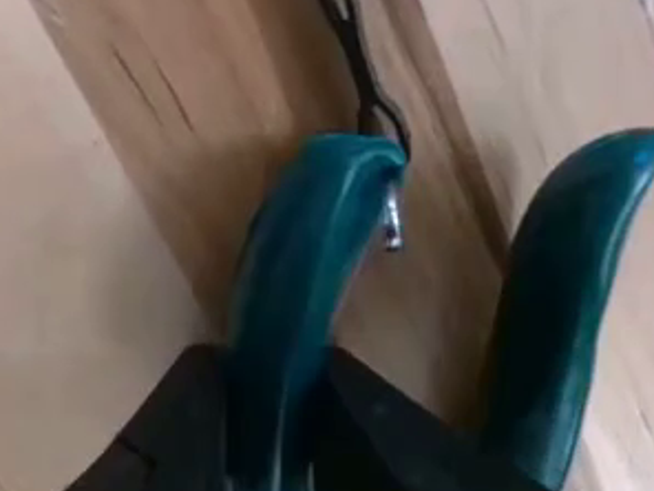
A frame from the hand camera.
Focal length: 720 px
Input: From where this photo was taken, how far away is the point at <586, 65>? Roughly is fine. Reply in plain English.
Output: About 10 centimetres from the camera.
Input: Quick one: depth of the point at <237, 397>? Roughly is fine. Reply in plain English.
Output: Approximately 9 centimetres.
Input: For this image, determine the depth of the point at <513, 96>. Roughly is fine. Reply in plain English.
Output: The point at <513, 96> sits about 10 centimetres away.
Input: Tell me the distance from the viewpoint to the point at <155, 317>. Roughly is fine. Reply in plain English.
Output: That's 10 centimetres.
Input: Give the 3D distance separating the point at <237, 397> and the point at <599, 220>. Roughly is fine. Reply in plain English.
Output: My estimate is 5 centimetres.
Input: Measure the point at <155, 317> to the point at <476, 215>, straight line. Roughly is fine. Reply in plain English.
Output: My estimate is 5 centimetres.
